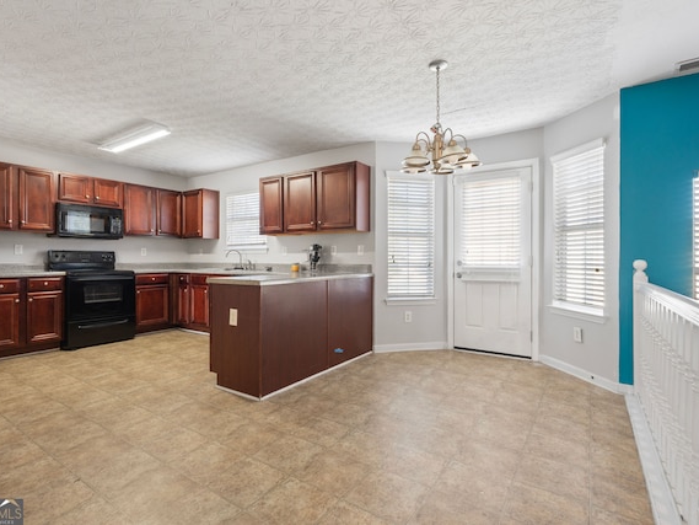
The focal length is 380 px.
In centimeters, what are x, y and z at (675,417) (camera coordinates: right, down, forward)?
(154, 73, 185)

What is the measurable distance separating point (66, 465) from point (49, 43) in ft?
9.01

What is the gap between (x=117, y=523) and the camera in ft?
5.69

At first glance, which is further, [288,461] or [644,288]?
[644,288]

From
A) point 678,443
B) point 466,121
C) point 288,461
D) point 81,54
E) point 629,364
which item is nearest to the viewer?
point 678,443

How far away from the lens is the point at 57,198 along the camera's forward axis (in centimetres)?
470

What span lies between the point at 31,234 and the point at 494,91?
5.63m

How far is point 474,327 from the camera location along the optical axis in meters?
4.55

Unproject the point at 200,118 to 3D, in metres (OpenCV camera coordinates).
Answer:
(-1.55, -1.50, 3.90)

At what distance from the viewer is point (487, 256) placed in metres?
4.47

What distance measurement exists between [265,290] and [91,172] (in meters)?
3.93

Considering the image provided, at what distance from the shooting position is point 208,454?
230 cm

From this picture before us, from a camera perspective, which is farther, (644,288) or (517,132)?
(517,132)

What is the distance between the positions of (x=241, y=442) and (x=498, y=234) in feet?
11.3

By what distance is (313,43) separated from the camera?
103 inches

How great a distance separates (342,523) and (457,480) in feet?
2.33

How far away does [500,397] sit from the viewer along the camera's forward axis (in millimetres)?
3197

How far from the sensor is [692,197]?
10.0 ft

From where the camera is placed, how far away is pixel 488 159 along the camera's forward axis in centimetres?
446

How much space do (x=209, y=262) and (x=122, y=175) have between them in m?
1.83

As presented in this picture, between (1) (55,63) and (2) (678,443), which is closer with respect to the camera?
(2) (678,443)

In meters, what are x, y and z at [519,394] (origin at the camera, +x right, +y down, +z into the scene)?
(1.44, 1.12, 3.28)

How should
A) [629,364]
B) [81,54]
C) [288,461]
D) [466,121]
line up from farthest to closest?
1. [466,121]
2. [629,364]
3. [81,54]
4. [288,461]
